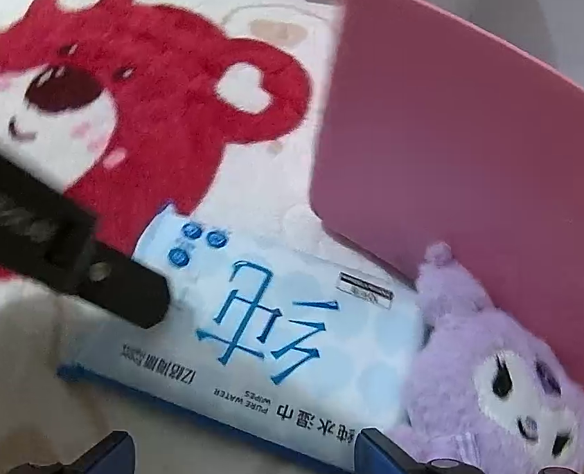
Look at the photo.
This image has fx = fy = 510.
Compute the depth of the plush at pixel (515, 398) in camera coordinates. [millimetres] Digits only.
142
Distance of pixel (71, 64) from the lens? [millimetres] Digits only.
271
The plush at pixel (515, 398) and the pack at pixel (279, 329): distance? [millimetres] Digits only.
81
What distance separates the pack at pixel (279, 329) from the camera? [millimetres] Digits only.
173
